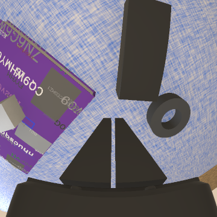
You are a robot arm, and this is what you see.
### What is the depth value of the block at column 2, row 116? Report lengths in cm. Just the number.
11.3

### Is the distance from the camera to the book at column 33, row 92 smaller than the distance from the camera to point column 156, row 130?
Yes

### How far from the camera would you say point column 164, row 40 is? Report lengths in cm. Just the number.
10.0

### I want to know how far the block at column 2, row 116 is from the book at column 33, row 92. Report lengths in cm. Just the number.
4.9

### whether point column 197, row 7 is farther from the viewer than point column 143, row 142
No

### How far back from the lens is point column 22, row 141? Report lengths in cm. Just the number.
16.5

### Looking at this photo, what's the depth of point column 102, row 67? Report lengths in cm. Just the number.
14.1

